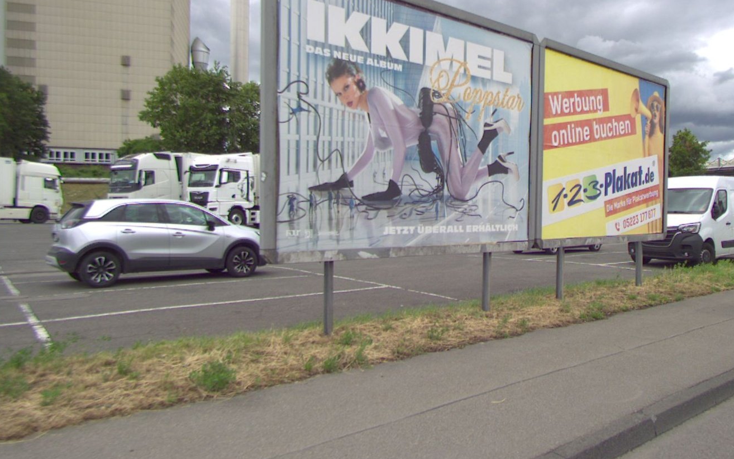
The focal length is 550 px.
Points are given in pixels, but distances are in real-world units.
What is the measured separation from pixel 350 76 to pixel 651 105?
611 cm

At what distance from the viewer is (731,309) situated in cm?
734

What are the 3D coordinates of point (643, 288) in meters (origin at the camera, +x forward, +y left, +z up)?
(8.63, -4.50, -0.93)

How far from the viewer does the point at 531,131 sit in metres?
7.10

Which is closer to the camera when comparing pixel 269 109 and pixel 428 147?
pixel 269 109

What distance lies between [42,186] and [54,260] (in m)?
32.9

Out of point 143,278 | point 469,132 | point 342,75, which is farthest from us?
point 143,278

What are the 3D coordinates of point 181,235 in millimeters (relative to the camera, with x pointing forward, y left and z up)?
(11186, 3541, -94)

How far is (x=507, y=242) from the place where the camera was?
22.7 feet

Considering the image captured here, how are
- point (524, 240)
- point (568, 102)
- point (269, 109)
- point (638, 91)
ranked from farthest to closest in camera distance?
point (638, 91)
point (568, 102)
point (524, 240)
point (269, 109)

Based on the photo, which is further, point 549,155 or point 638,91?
point 638,91

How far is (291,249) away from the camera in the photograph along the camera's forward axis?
17.4 ft

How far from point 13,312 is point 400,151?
228 inches

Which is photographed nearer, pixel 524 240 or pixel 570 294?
pixel 524 240

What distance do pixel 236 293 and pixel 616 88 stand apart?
22.8ft

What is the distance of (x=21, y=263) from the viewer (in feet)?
51.4

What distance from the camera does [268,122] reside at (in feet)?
16.7

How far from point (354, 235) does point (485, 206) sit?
193 centimetres

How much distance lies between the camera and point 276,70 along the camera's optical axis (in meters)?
5.07

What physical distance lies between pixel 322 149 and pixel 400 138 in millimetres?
958

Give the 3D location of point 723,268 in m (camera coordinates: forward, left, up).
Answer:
(10.94, -7.46, -0.80)

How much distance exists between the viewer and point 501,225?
6.93 metres

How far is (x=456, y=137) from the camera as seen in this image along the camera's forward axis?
6408mm
